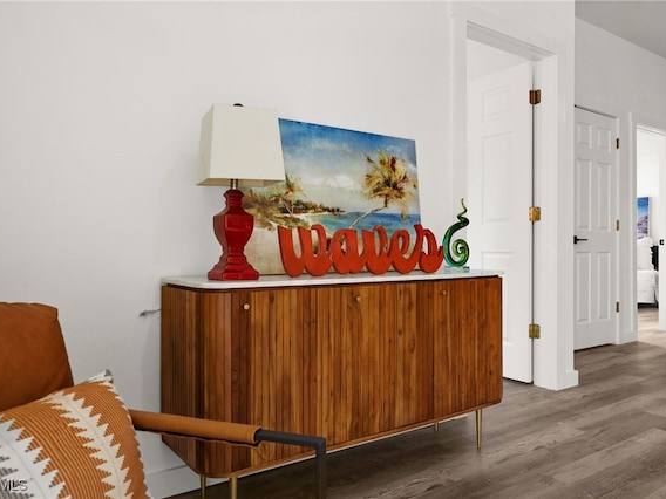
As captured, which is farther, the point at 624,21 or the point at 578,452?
the point at 624,21

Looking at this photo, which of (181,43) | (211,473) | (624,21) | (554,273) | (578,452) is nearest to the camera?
(211,473)

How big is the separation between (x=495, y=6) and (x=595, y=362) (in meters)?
2.87

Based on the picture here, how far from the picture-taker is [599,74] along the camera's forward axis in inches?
187

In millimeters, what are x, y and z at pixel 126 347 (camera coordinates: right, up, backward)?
(-769, -364, -1884)

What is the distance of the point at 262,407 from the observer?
1701mm

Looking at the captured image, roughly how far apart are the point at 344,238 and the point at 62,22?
4.24 feet

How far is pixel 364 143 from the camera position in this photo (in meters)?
2.54

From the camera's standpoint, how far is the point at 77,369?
70.1 inches

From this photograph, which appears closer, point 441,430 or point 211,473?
point 211,473

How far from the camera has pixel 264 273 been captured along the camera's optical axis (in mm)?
2156

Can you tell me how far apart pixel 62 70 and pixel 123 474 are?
4.57 ft

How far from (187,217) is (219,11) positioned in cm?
87

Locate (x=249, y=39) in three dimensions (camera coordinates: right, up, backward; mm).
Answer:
(-358, 898, -2178)

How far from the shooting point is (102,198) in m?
1.83

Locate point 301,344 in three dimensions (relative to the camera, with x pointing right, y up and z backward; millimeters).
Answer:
(-109, -335, -1794)

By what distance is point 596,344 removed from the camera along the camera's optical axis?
15.6 feet

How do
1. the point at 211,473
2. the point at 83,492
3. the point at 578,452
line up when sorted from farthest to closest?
the point at 578,452, the point at 211,473, the point at 83,492

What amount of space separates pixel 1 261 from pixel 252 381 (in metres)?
0.91

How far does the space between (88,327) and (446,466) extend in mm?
1570

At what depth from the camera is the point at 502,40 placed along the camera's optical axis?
10.6 ft

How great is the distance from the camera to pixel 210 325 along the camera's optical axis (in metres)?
1.63

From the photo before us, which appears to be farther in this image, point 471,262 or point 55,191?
point 471,262
